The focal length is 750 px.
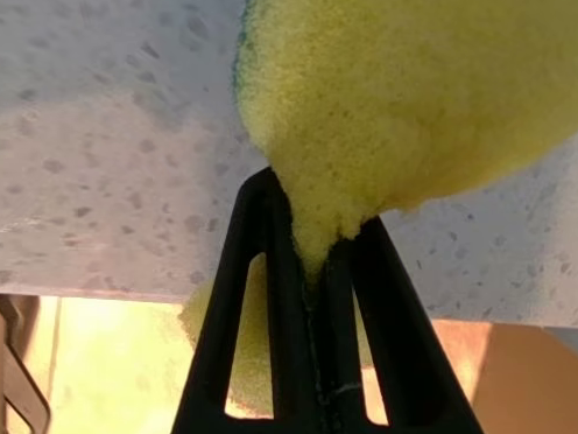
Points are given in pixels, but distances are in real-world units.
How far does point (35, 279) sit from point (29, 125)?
3.4 cm

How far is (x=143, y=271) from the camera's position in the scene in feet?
0.559

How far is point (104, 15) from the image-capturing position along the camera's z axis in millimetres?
153

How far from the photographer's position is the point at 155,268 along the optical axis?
0.561 feet

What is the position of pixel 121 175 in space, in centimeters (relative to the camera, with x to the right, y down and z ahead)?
(-3.7, -0.9, 16.3)

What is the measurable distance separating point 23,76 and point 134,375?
1.036 m

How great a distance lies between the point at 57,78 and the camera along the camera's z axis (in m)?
0.153

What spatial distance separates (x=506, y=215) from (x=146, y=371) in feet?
3.312

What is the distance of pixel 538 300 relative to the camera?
0.208 metres

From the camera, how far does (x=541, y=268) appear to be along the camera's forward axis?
206 millimetres

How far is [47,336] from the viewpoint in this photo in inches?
42.82

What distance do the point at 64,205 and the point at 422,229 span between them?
0.088 metres

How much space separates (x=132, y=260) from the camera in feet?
0.553

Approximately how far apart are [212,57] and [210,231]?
39 millimetres

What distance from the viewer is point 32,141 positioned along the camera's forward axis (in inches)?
6.11

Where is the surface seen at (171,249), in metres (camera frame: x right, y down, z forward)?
(-0.027, 0.007, 0.171)

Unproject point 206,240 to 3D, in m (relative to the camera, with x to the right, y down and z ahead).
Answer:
(-0.019, 0.006, 0.173)
